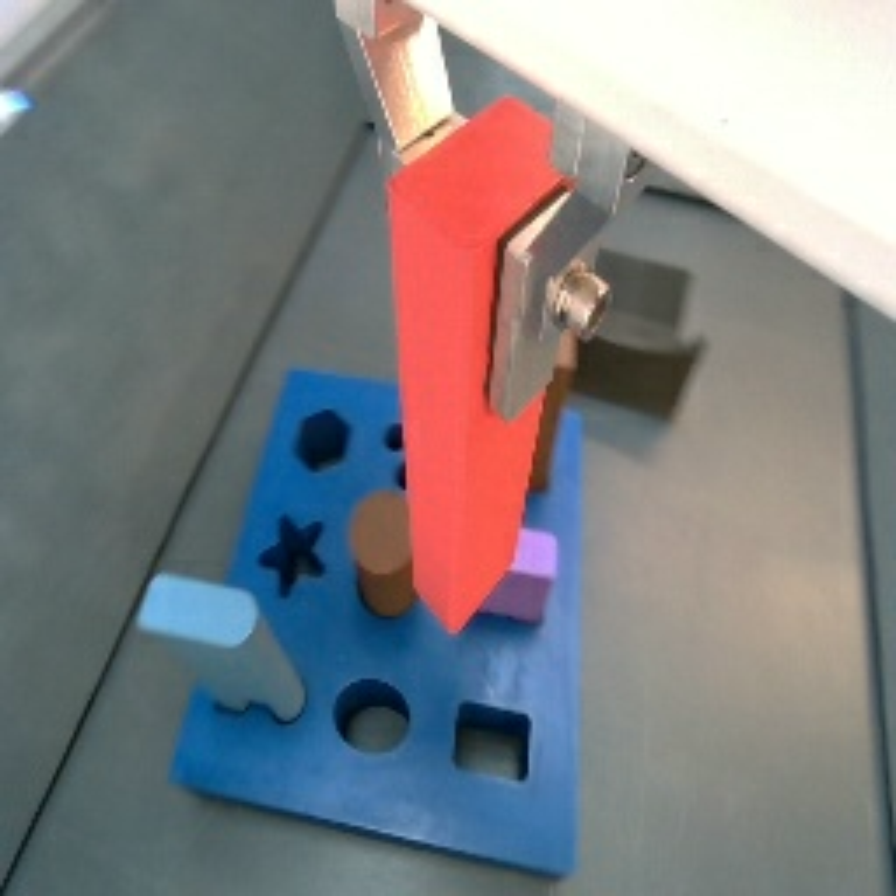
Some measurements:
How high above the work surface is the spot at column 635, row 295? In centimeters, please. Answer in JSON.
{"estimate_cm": 1.8}
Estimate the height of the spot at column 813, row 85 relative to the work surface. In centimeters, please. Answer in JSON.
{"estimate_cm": 34.4}
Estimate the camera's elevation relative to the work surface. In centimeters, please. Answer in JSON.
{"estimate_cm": 38.1}
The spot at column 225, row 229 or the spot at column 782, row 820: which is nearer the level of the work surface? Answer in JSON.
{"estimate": "spot at column 782, row 820"}
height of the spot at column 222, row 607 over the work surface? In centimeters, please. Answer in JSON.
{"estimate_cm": 15.0}
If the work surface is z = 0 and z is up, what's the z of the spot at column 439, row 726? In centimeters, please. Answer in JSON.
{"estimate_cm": 4.9}
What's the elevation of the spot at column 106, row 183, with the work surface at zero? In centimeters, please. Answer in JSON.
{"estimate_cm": 11.8}
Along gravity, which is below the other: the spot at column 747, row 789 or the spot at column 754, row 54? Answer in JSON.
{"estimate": "spot at column 747, row 789"}
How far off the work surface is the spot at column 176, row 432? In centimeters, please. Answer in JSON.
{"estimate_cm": 2.6}
